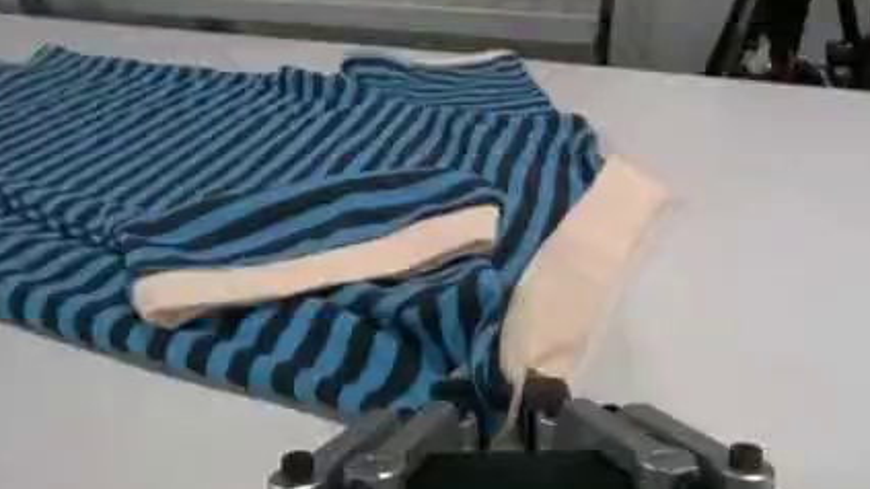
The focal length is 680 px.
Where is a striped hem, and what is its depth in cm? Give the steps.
Location: (175, 294)
Opposite edges: (135, 306), (495, 231)
Apparent size = √((495 − 135)² + (306 − 231)²) = 368 px
Real size ≈ 15.5 cm
Depth = focal length × real size ÷ apparent size = 680 × 15.5 ÷ 368 = 28.6 cm
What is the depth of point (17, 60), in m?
0.600
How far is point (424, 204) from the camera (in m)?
0.343
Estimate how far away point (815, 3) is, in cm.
127.2
